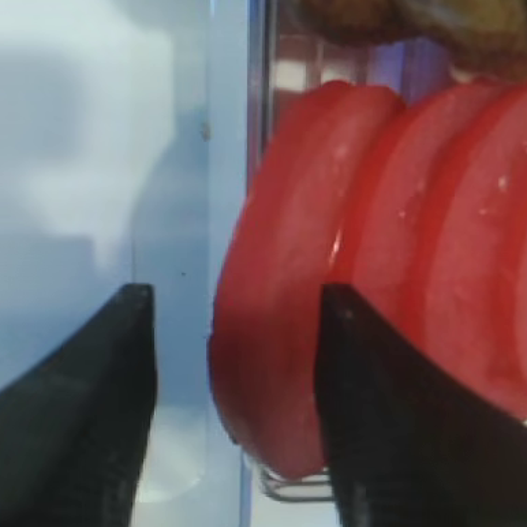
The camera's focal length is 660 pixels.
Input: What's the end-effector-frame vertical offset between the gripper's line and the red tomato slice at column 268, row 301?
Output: Jog 1.2 cm up.
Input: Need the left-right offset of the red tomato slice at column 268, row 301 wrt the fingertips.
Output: From here, 0.5 cm to the right.
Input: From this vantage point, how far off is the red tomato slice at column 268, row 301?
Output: Approximately 11.0 cm.
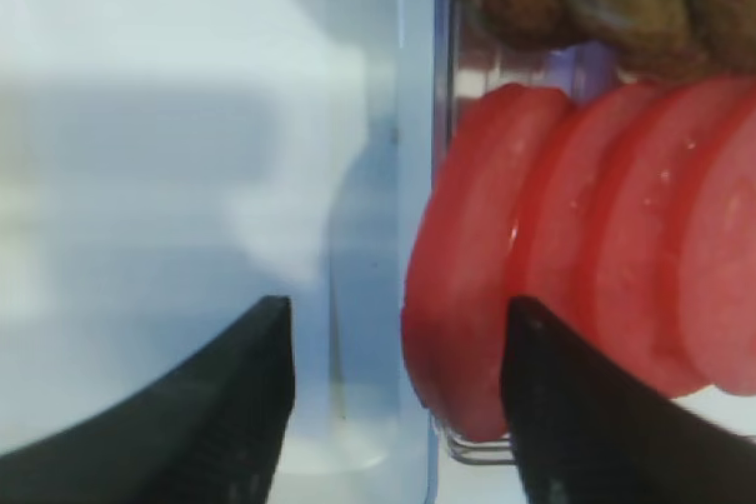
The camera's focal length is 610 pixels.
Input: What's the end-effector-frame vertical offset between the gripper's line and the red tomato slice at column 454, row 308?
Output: Jog 1.1 cm up.
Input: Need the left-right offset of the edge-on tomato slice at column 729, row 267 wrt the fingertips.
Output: From here, 7.7 cm to the right.
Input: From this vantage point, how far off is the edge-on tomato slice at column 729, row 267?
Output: Approximately 14.3 cm.
